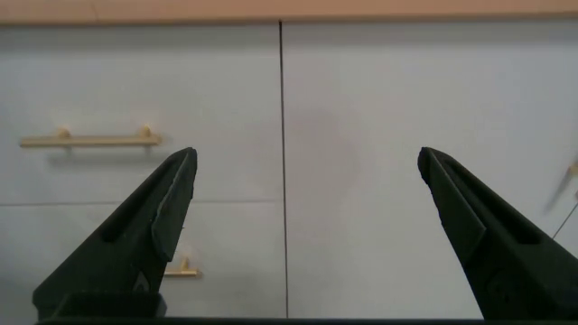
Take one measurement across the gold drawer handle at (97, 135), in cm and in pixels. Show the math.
True size ≈ 14.2 cm
Edge pixels: (23, 137), (159, 135)
Apparent size = sqrt((159 - 23)^2 + (137 - 135)^2) = 136 px
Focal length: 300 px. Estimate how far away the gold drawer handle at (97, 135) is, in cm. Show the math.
Distance from the camera = focal length * true size / apparent size = 300 * 14.2 / 136 = 31.3 cm
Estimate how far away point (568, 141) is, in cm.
35.9
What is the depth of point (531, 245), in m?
0.07
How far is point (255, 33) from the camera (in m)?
0.27
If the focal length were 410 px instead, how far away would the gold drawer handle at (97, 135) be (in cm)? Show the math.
Distance from the camera = focal length * true size / apparent size = 410 * 14.2 / 136 = 42.8 cm
